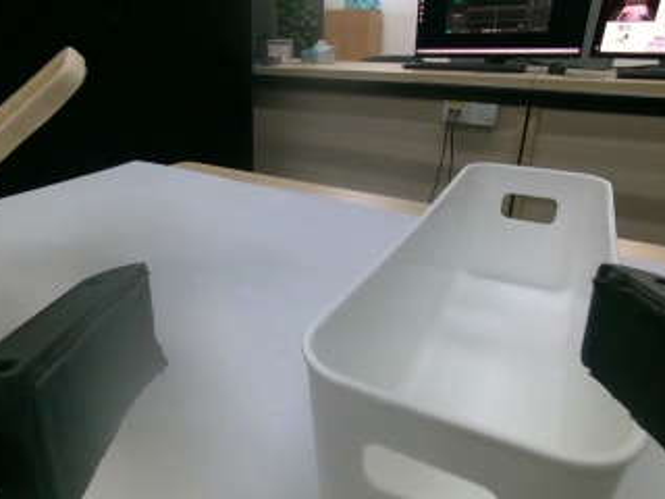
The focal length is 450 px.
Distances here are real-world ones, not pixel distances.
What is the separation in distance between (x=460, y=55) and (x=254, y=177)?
1.386 m

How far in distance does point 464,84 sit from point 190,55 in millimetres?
907

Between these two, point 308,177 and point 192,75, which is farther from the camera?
point 308,177

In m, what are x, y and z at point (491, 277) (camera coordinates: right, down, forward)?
(0.133, 0.024, 0.380)

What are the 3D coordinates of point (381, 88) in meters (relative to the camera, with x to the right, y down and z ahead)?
(0.133, -0.440, 1.234)

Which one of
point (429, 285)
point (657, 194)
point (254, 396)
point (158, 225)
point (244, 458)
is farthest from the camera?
point (657, 194)

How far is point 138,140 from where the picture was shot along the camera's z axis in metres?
1.669

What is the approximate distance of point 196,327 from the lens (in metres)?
0.317

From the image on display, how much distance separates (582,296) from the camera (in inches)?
12.40

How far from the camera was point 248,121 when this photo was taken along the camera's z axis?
1480mm

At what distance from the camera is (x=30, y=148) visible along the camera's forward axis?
1344 millimetres

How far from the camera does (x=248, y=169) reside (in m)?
1.560

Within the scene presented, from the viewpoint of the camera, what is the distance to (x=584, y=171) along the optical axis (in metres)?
1.414

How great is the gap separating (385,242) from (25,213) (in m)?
0.419

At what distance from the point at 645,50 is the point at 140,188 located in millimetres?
1641

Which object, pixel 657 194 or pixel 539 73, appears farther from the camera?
pixel 539 73

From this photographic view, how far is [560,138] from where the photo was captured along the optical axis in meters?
1.409

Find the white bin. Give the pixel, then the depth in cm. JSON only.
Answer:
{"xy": [468, 344], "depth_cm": 30.4}
